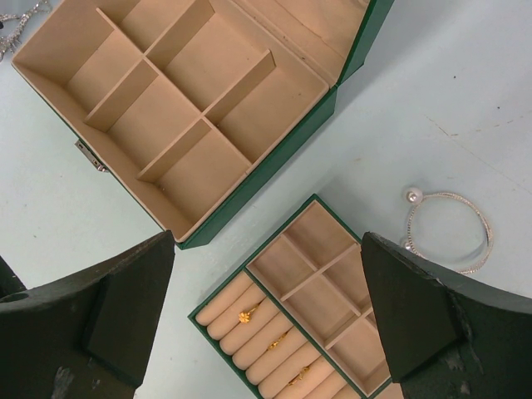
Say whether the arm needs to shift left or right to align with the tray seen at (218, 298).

left

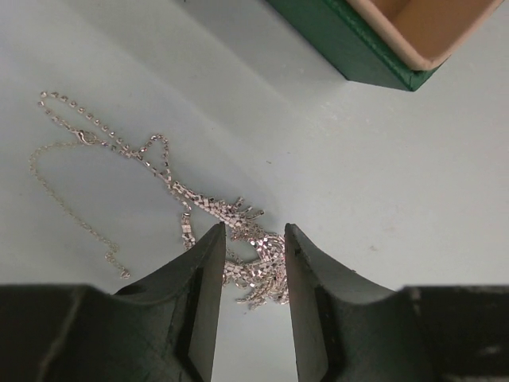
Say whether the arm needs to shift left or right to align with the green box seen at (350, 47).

right

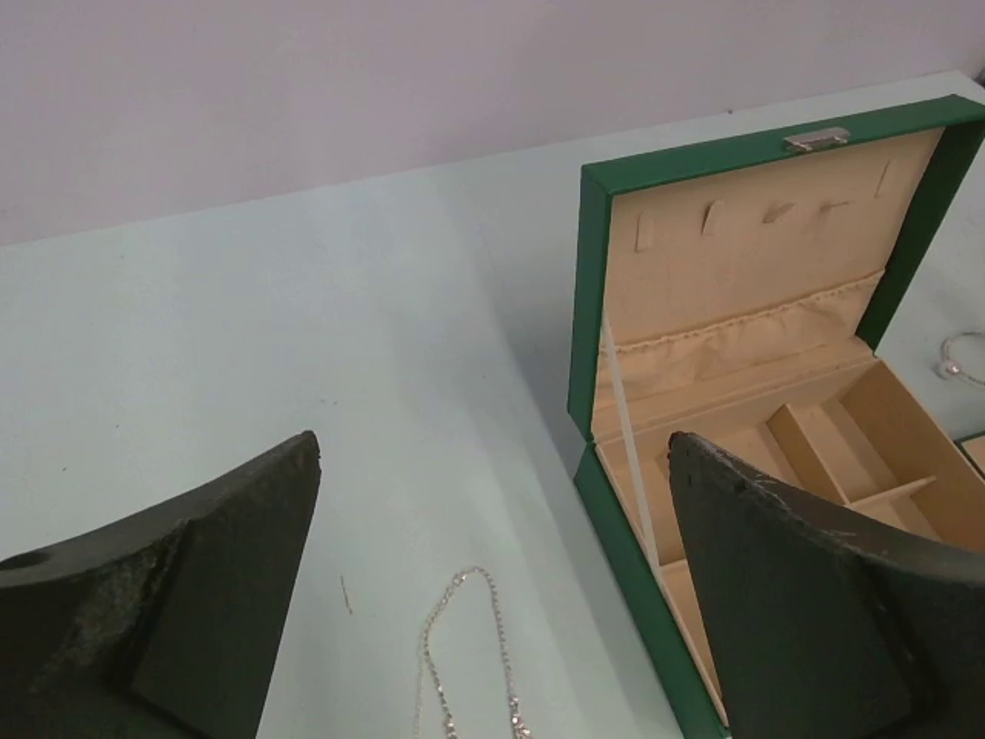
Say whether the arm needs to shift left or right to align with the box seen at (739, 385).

right

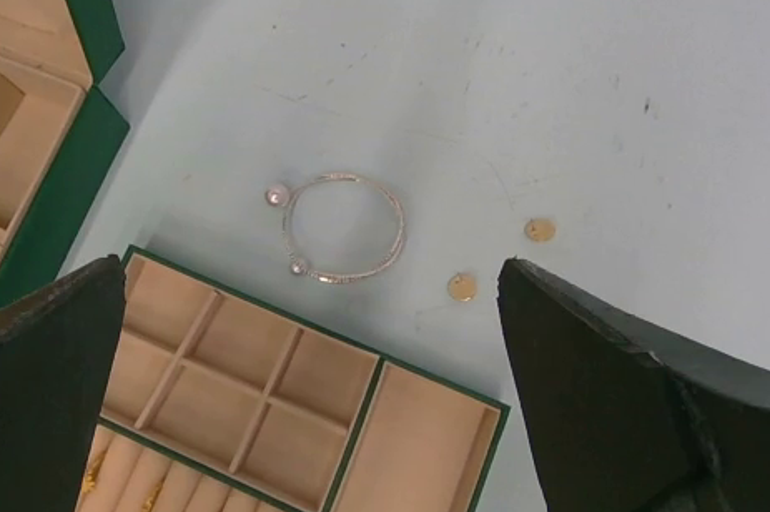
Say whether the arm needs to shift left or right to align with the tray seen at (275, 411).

left

